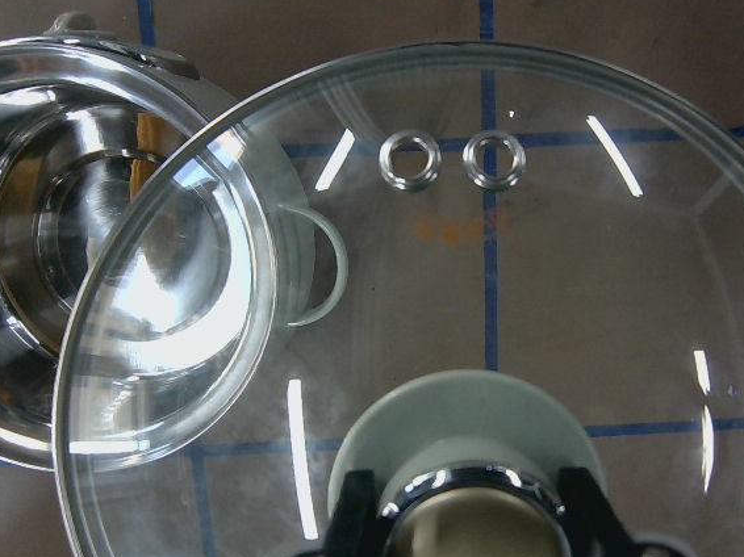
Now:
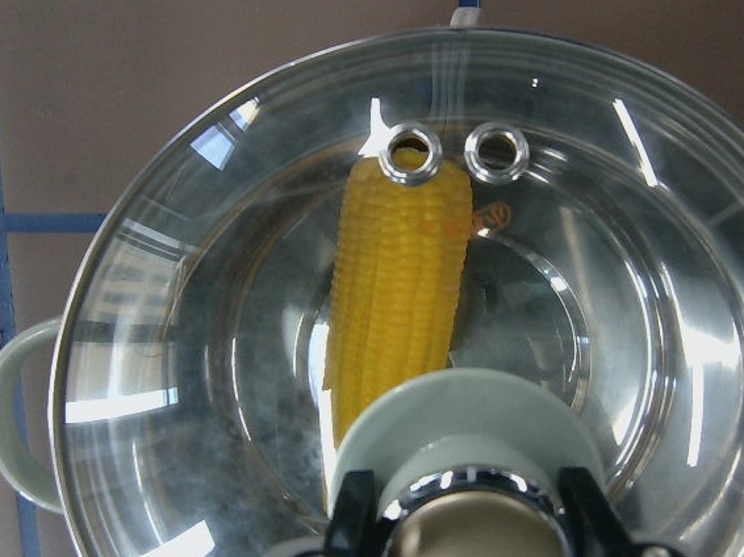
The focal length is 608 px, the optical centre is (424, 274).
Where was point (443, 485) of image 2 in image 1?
moved
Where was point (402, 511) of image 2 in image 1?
moved
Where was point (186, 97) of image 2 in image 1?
out of view
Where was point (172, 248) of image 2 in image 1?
out of view
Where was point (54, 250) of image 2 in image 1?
out of view
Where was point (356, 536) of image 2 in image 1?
on the gripper
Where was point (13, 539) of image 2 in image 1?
out of view
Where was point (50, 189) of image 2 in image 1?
out of view
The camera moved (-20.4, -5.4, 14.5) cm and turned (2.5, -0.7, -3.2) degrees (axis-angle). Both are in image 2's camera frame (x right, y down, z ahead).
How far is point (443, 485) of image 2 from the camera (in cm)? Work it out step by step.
Match in image 1: it moved, so can't triangulate
Depth ≈ 13.2 cm
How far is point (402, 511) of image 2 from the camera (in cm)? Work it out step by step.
Match in image 1: it moved, so can't triangulate
Depth ≈ 13.0 cm
